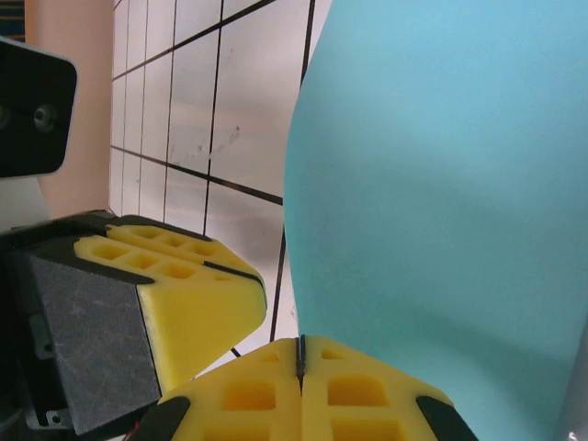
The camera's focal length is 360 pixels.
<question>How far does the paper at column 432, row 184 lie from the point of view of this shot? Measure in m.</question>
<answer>0.112</answer>
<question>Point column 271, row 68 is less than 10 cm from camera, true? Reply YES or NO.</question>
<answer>NO</answer>
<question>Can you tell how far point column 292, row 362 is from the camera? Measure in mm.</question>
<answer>75</answer>
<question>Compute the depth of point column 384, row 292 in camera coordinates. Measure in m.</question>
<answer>0.129</answer>
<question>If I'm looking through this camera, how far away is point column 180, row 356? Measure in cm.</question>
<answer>10.6</answer>
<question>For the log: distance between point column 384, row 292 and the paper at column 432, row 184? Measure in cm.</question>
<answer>4.2</answer>
